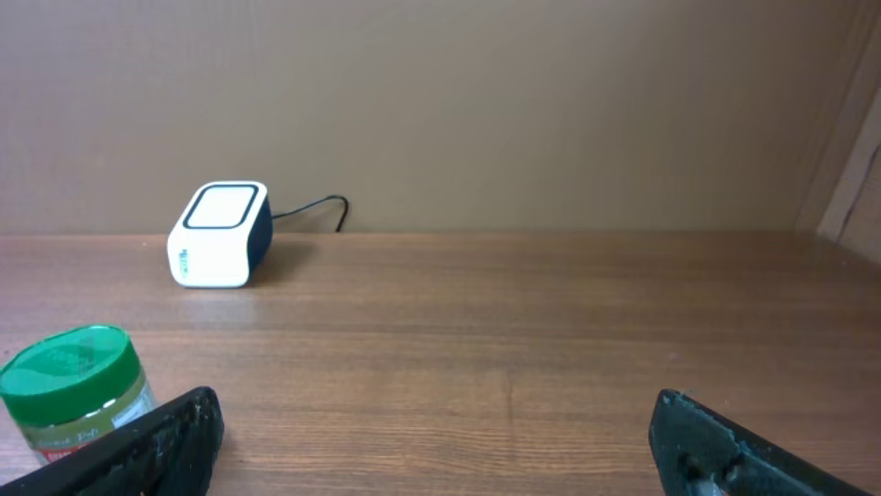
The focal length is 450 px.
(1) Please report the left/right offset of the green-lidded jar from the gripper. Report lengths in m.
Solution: 0.205m to the left
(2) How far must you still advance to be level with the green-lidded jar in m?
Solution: about 0.121m
